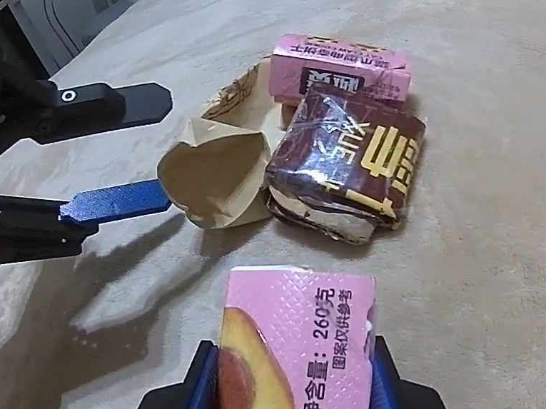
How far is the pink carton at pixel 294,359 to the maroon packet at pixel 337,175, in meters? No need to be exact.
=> 0.08 m
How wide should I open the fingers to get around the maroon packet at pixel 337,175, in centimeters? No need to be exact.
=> 5 cm
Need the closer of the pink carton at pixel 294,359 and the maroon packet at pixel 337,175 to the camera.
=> the pink carton
